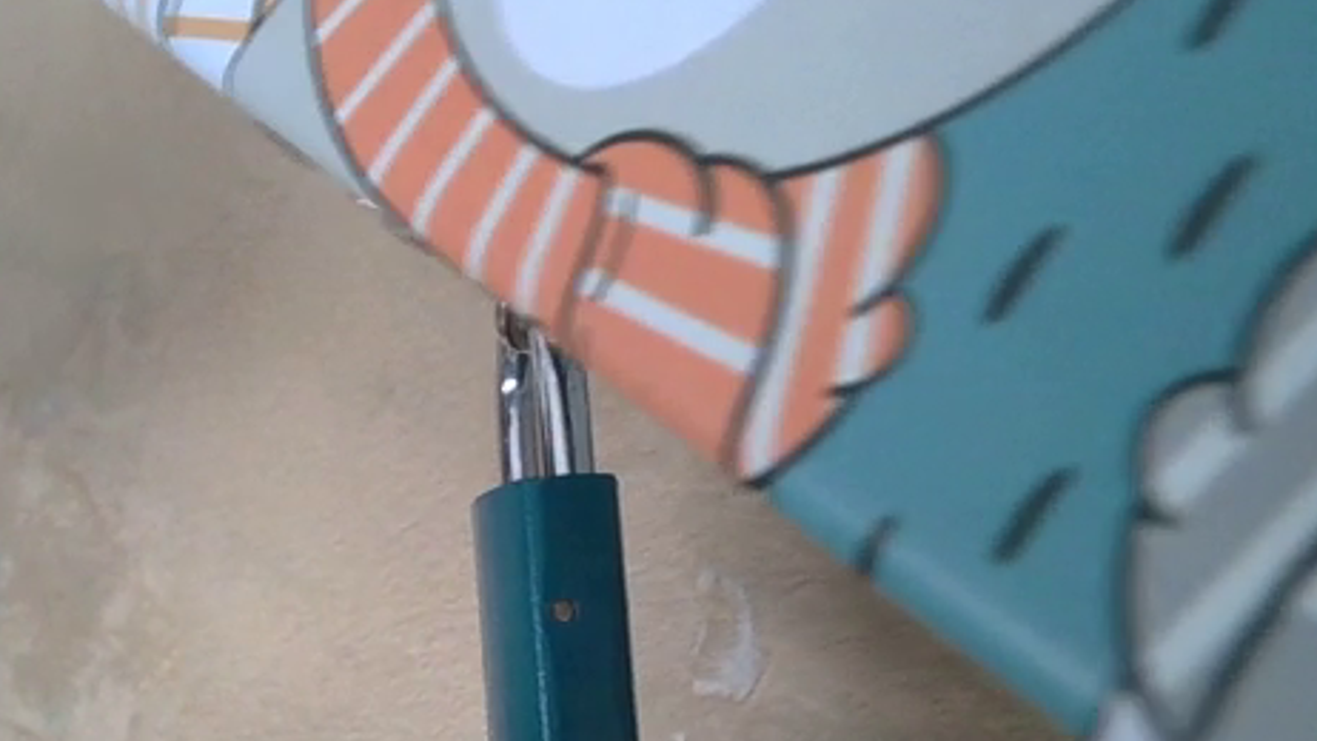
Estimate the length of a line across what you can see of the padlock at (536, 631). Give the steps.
Real size ≈ 1.1 cm
Endpoints: (482, 635), (627, 625)
Size in the image = √((627 - 482)² + (635 - 625)²) = 145 px
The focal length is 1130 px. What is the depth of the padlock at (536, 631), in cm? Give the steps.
Depth = focal length × real size / size in the image = 1130 × 1.1 / 145 = 8.6 cm
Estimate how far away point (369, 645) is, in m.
0.158
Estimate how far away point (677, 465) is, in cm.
13.1
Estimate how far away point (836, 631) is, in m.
0.116
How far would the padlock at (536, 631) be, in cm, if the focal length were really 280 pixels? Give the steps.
Depth = focal length × real size / size in the image = 280 × 1.1 / 145 = 2.1 cm
